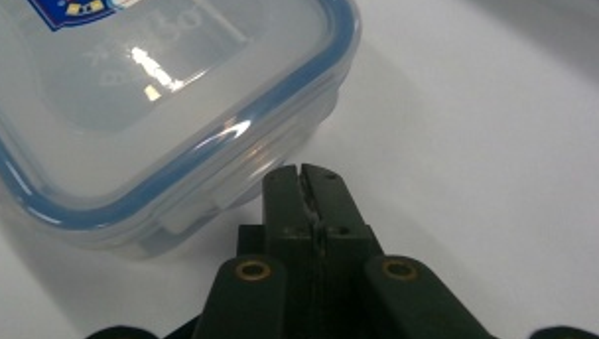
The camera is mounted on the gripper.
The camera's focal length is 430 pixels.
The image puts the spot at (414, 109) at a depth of 162 mm.
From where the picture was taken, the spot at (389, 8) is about 181 mm away.
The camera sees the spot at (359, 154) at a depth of 152 mm.
